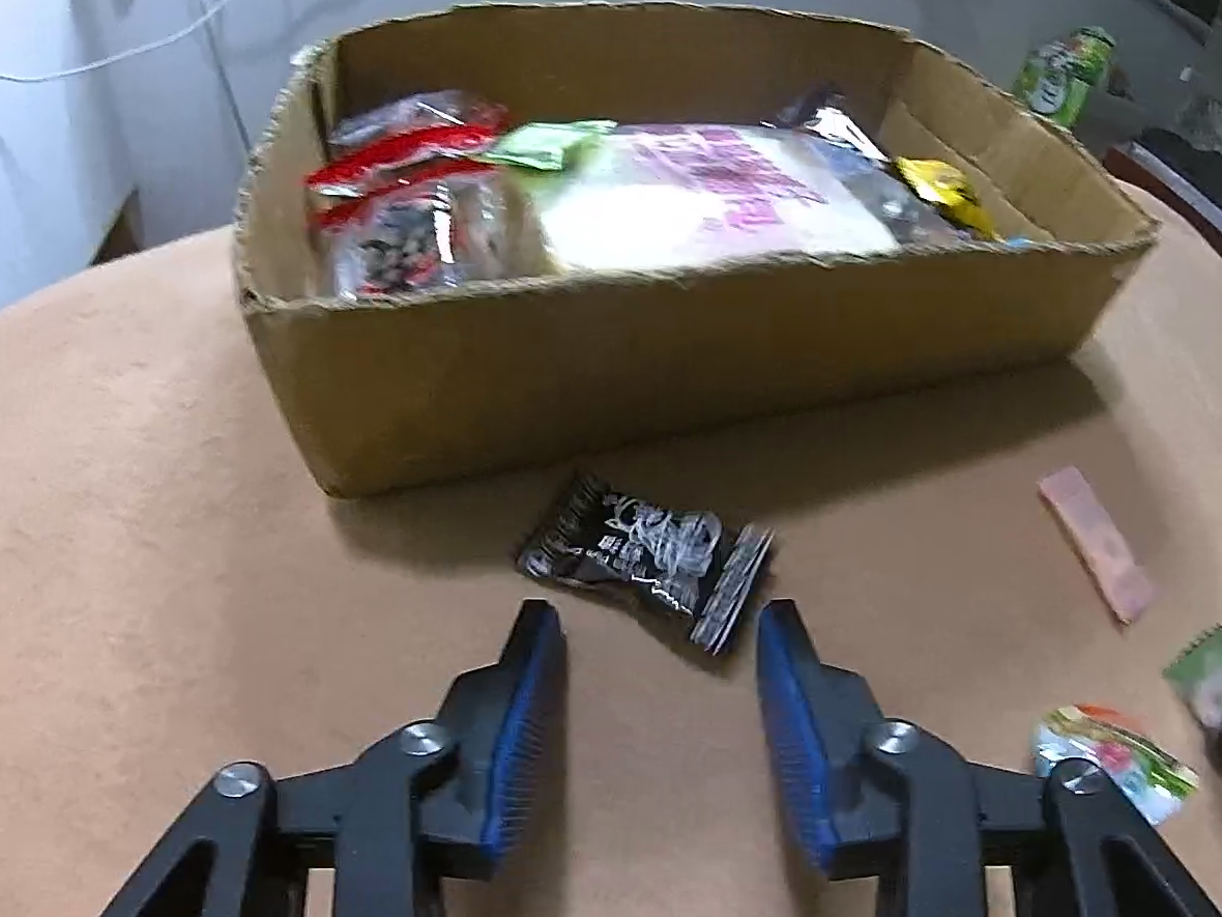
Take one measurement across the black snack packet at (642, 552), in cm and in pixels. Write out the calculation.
Actual size ≈ 4.8 cm
Endpoints: (547, 511), (748, 598)
Size in the image = √((748 - 547)² + (598 - 511)²) = 219 px
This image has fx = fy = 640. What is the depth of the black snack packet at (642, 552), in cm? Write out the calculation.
Distance from the camera = focal length · actual size / size in the image = 640 · 4.8 / 219 = 14.0 cm
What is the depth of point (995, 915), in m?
0.094
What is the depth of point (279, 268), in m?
0.116
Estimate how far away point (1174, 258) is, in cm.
28.8
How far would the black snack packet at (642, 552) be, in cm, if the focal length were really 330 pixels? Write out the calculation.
Distance from the camera = focal length · actual size / size in the image = 330 · 4.8 / 219 = 7.2 cm
